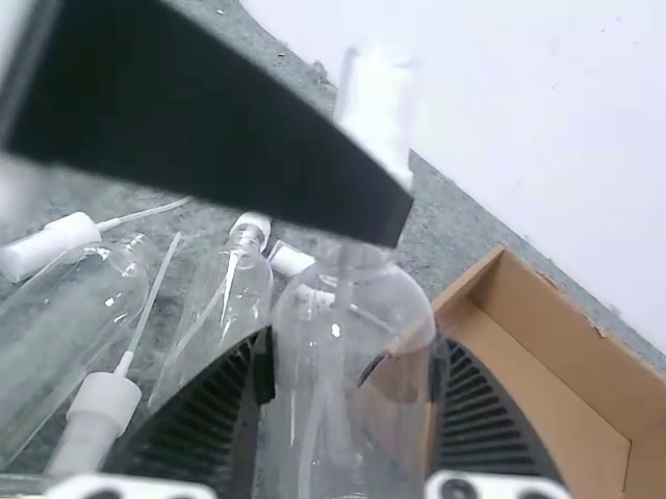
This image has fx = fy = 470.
From the lens, the spot at pixel x=496, y=362 is about 31.3 centimeters away.
The spot at pixel x=399, y=379 and the spot at pixel x=226, y=443 differ in depth, and the closer of them is the spot at pixel x=226, y=443.
Measured from the camera, the spot at pixel x=593, y=185 is 41.5 centimeters away.
The scene depth at the spot at pixel x=146, y=371 is 21.5 centimeters.
From the lens, the spot at pixel x=24, y=452 is about 17.3 centimeters away.
